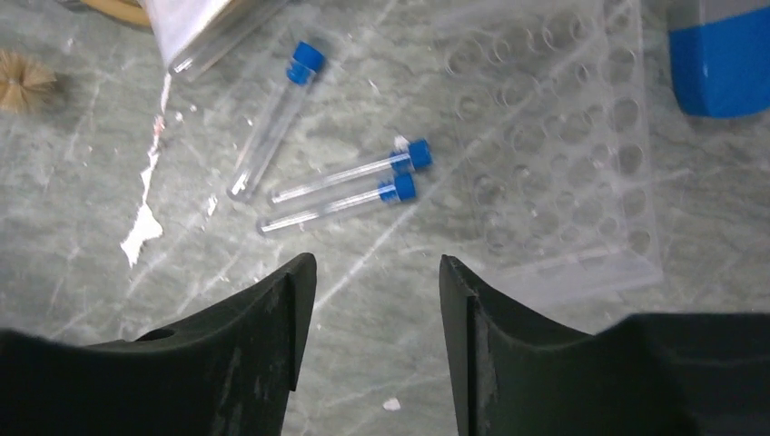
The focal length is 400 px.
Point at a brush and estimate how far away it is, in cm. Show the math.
Pixel: (27, 77)
Opposite edges: (28, 58), (28, 112)
Apparent size = 112 - 58 = 54 px
Physical size: about 2.5 cm
Distance = focal length * physical size / apparent size = 400 * 2.5 / 54 = 18.5 cm
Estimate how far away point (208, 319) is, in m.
0.09
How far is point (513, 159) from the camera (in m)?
0.20
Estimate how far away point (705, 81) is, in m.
0.17
